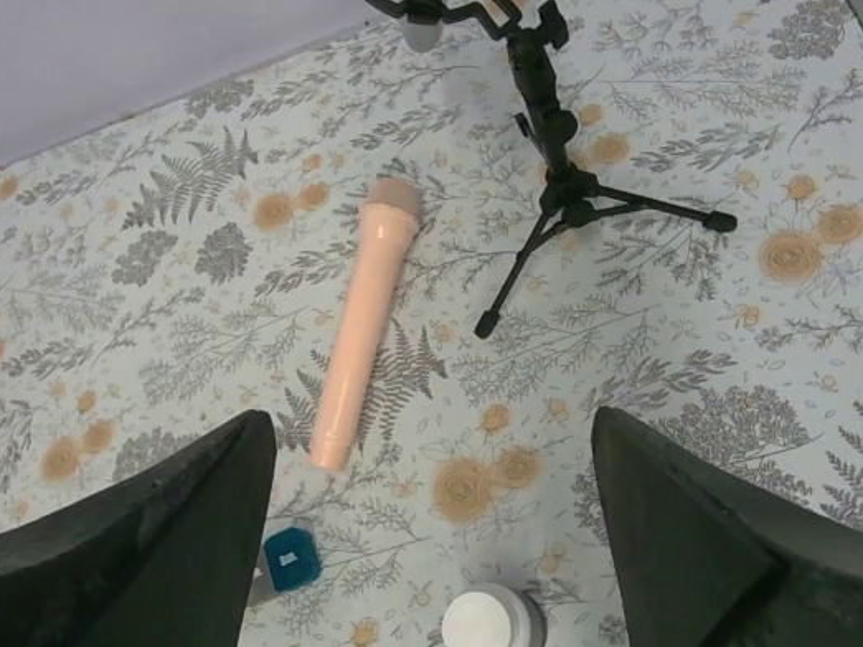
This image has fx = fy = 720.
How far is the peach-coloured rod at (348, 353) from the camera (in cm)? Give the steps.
Actual span ≈ 23.3 cm
Opposite edges: (315, 466), (401, 181)
Span in pixels = √((401 − 315)² + (466 − 181)²) = 298 px
Distance from the camera = focal length × actual span / span in pixels = 720 × 23.3 / 298 = 56.3 cm
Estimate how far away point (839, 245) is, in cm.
48.6
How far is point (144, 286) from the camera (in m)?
0.66
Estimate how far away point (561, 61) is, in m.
0.61
